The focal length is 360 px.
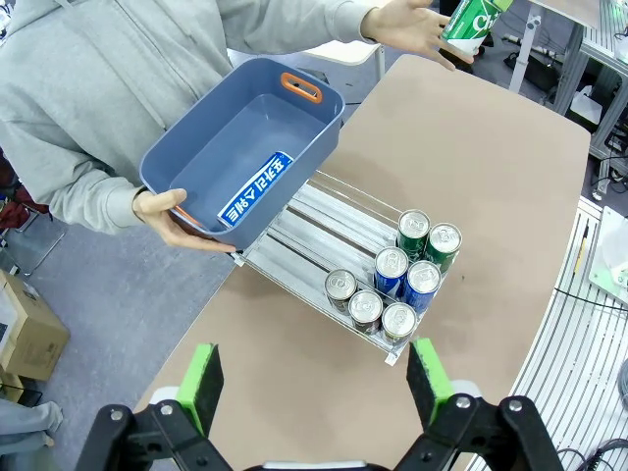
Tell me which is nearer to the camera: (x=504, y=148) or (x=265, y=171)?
(x=265, y=171)

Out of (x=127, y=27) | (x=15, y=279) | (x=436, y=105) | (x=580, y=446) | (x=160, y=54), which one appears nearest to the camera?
(x=127, y=27)

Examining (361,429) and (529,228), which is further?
(529,228)

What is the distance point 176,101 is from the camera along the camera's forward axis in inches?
22.10

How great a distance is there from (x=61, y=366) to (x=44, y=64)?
195.1cm

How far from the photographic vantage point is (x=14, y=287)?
1.521 meters

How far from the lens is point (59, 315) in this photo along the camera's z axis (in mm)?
1770

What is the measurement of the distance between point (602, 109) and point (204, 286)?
8.097 ft

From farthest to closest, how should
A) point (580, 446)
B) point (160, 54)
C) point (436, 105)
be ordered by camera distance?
point (436, 105) → point (580, 446) → point (160, 54)

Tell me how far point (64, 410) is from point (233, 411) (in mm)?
1703

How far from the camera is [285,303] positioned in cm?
67.4

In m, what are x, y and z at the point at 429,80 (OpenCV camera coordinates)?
(0.312, -0.430, 0.865)

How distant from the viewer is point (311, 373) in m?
0.611

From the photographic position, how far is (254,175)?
1.800 feet

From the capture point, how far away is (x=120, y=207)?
18.86 inches

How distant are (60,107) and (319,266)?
553 millimetres

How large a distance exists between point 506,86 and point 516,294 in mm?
1966

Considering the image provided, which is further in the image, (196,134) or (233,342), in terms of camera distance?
(233,342)

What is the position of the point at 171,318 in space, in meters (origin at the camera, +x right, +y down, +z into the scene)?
(-0.731, 0.406, 1.662)

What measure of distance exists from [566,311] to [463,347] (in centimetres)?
34.9

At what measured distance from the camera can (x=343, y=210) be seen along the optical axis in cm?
73.4

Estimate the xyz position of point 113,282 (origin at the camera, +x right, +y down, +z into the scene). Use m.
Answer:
(-1.171, 0.254, 1.809)

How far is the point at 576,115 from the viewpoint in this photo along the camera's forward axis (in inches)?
58.95
